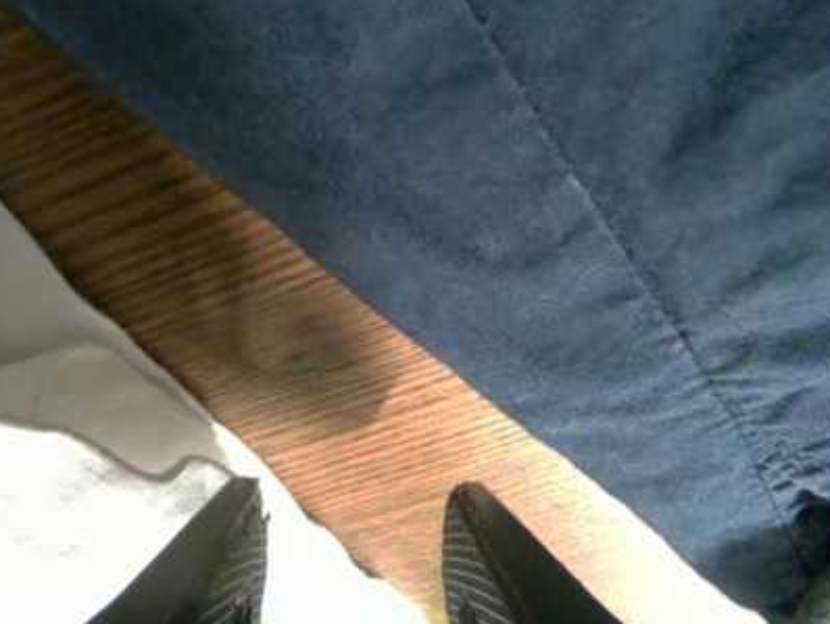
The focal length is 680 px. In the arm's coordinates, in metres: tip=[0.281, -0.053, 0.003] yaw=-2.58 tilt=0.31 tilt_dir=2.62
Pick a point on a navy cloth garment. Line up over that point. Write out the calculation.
Navy cloth garment: pixel (632, 142)
Going straight down, the gripper lands at: (339, 433)
Gap right in the image ≈ 0.027 m
Gap up in the image ≈ 0.055 m
Image right, in the arm's axes = (cos(yaw), sin(yaw)) = (cos(-2.58), sin(-2.58)) = (-0.846, -0.533)
Image up, in the arm's axes = (-sin(yaw), cos(yaw)) = (0.533, -0.846)
Move = gap right × image right + gap up × image up = 0.027 × (-0.846, -0.533) + 0.055 × (0.533, -0.846) = (0.006, -0.061) m
New position = tip + move = (0.281, -0.053) + (0.006, -0.061) = (0.287, -0.114) m
Distance to move = √(0.006² + (-0.061)²) = 0.061 m
Lined up before moving (within 0.02 m)? 0.061 ≥ 0.02, so no
